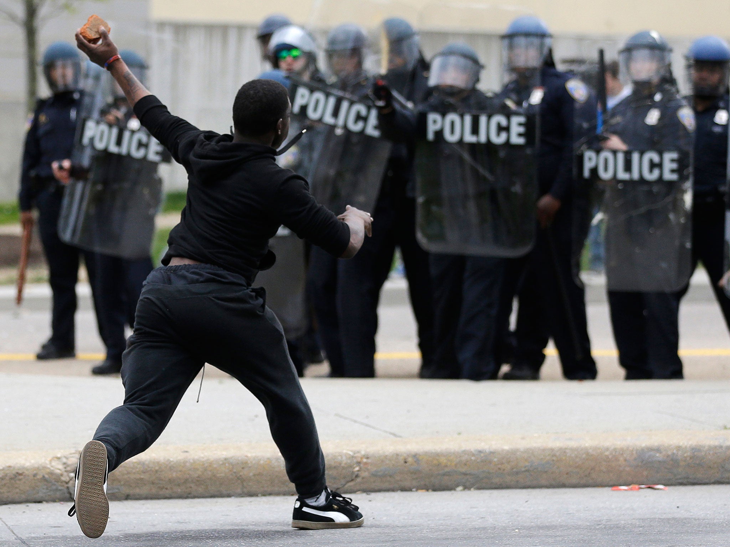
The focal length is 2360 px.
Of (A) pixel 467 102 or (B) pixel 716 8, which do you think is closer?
(A) pixel 467 102

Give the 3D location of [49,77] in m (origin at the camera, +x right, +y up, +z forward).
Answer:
(-2.05, 1.27, 15.35)

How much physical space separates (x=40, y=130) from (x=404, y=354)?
136 inches

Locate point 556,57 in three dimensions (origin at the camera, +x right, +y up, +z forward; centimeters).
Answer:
(180, 203, 2216)

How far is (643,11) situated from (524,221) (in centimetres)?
2636

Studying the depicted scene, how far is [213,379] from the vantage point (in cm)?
1362

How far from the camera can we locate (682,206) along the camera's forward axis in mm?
13219

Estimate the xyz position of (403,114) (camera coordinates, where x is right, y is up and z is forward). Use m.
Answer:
(0.20, 0.85, 12.64)

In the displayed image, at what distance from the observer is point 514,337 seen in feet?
49.0

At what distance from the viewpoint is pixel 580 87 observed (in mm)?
13531

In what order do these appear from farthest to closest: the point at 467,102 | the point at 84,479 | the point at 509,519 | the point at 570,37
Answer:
the point at 570,37, the point at 467,102, the point at 509,519, the point at 84,479

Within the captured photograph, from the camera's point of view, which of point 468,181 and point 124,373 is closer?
point 124,373

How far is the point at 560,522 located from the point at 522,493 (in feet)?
3.24

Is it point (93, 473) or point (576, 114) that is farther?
point (576, 114)

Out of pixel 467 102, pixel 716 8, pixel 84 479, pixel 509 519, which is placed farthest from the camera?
pixel 716 8

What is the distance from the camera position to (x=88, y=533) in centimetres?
665

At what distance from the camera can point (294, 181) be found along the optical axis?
23.5ft

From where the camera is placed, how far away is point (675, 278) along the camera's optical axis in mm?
13461

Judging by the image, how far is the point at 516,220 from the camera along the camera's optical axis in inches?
519

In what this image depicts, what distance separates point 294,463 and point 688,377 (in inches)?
300

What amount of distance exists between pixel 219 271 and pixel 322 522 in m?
1.06

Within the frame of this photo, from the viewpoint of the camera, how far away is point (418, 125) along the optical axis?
42.8ft

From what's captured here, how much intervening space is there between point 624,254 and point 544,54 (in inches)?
48.9
